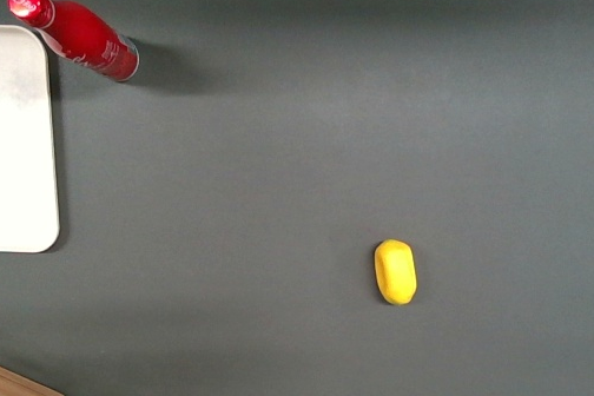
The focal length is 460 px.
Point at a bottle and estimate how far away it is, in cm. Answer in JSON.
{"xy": [77, 34], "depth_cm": 41.0}
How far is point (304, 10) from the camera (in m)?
0.526
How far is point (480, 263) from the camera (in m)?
0.585
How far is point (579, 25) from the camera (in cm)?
53.0
